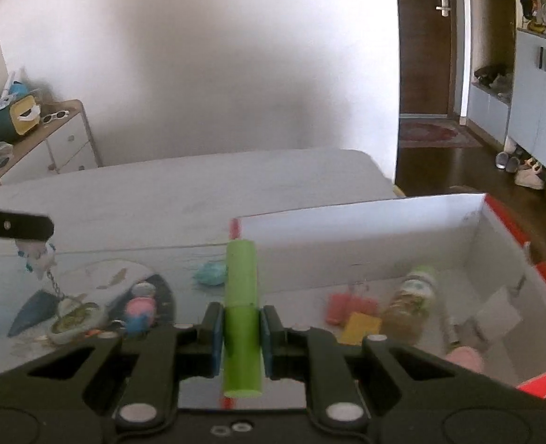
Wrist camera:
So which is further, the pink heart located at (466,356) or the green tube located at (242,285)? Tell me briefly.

Looks like the pink heart.

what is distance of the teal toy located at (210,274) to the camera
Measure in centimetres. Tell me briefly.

I'd estimate 41.0 centimetres.

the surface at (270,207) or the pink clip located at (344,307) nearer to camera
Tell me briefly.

The pink clip located at (344,307) is nearer.

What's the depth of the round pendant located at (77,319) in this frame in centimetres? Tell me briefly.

Approximately 36.2 centimetres.

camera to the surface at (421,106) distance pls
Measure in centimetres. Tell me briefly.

Somewhere near 276.5 centimetres.

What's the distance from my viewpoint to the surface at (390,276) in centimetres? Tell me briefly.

Its depth is about 39.6 centimetres.

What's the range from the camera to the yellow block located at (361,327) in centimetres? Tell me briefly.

Depth: 30.8 centimetres.

